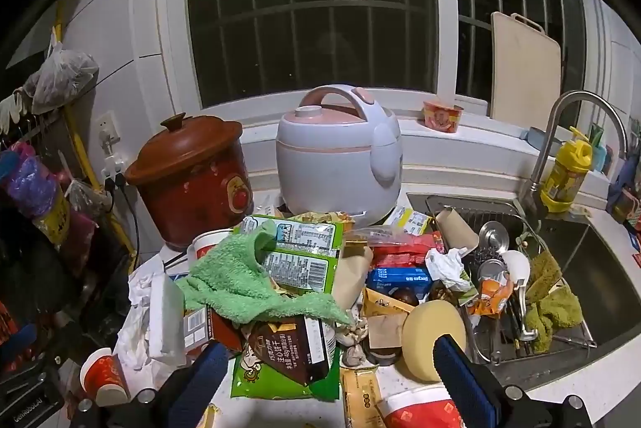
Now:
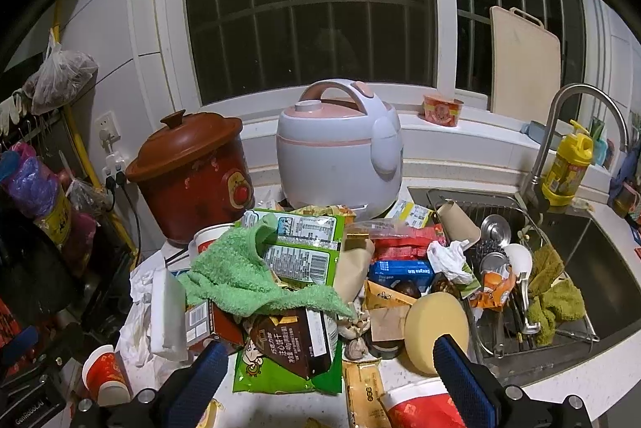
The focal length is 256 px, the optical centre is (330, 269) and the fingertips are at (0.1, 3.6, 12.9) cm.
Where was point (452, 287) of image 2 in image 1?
[450, 295]
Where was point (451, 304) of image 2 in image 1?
[449, 312]
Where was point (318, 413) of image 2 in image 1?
[316, 419]
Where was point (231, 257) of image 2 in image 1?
[230, 263]
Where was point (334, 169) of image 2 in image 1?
[333, 176]
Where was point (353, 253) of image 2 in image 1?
[351, 260]
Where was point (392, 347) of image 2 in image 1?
[389, 354]
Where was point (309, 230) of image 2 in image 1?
[308, 237]
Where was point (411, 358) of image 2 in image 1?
[408, 365]
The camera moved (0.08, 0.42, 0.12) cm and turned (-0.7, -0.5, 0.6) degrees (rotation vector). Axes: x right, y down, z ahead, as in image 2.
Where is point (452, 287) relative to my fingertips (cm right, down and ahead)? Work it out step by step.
In image 1: (450, 295)
Lens distortion: small
Corrected for the turn = (450, 295) rotated by (0.7, 0.5, -0.6) degrees = (453, 291)
Disparity in y = 291 - 287 = 4 px, too small to triangulate
Estimated depth ≈ 30.9 cm
Right of the camera ≈ 16.0 cm
Down from the camera ≈ 2.3 cm
Offset = (right, down, depth) - fingertips = (16.0, 2.3, 30.9) - (0.1, 3.6, 12.9) = (15.9, -1.3, 18.0) cm
Is that point where the fingertips would close? no
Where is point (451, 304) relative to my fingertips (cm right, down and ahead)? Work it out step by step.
In image 1: (449, 312)
Lens distortion: small
Corrected for the turn = (449, 312) rotated by (0.7, 0.5, -0.6) degrees = (452, 308)
Disparity in y = 308 - 304 = 4 px, too small to triangulate
Estimated depth ≈ 26.2 cm
Right of the camera ≈ 13.6 cm
Down from the camera ≈ 3.9 cm
Offset = (right, down, depth) - fingertips = (13.6, 3.9, 26.2) - (0.1, 3.6, 12.9) = (13.5, 0.3, 13.3) cm
Is that point where the fingertips would close? no
